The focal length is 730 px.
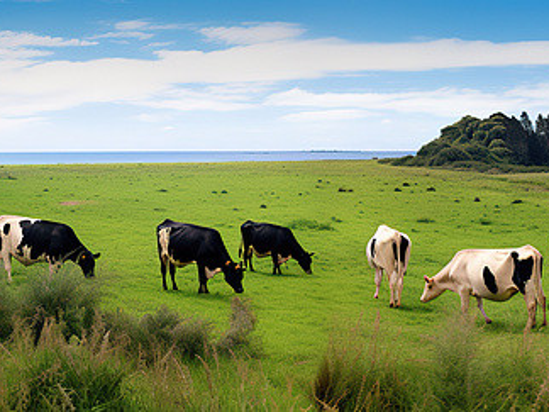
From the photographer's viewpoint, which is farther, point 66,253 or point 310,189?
point 310,189

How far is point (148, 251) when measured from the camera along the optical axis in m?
23.1

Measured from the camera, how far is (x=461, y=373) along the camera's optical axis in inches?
238

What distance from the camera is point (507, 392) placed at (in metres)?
5.98

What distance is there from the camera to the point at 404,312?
46.4 ft

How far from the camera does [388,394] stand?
20.3ft

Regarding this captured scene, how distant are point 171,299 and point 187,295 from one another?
0.76 metres

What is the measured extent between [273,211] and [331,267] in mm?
18541

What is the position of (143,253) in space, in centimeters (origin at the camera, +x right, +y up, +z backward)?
(-395, -145, -2260)

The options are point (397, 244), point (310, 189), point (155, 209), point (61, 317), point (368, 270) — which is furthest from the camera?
point (310, 189)

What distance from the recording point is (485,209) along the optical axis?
144ft

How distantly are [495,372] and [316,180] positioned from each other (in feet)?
226

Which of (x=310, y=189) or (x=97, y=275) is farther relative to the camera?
(x=310, y=189)

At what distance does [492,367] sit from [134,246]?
1929 cm

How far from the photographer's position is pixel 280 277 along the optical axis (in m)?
19.3

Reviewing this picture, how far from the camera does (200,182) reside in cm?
7316

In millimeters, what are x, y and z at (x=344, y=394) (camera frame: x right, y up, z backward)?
(589, -1557, -5987)

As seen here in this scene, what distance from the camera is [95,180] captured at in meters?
76.4

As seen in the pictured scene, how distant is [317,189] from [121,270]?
4366 cm

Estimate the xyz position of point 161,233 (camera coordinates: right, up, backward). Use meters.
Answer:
(-2.51, -0.61, -16.71)

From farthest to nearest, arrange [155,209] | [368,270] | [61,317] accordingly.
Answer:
[155,209], [368,270], [61,317]

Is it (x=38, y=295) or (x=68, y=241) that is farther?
(x=68, y=241)

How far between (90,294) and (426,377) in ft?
16.5
